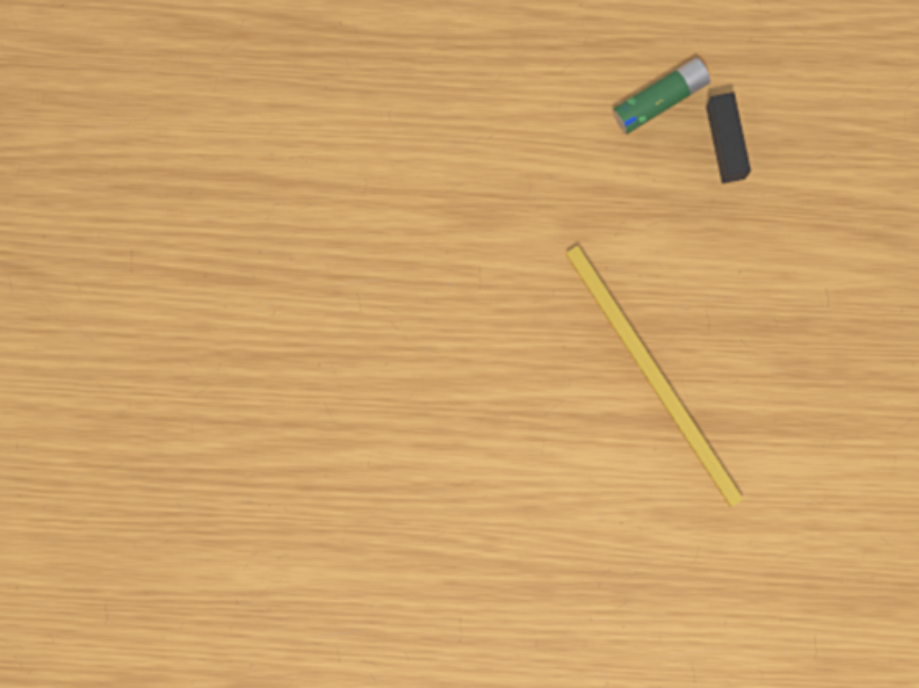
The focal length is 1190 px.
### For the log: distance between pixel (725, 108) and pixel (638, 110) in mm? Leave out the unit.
60

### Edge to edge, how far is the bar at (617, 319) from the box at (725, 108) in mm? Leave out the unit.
112

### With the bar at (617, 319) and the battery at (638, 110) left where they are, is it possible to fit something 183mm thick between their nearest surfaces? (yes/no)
No

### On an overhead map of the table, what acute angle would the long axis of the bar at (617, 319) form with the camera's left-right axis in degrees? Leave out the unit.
58

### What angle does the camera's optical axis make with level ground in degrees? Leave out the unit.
83

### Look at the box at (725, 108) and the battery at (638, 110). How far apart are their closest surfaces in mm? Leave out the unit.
11

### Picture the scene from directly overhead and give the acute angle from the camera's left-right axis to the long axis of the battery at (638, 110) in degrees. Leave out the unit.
32

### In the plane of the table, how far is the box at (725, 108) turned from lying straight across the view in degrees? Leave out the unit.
79

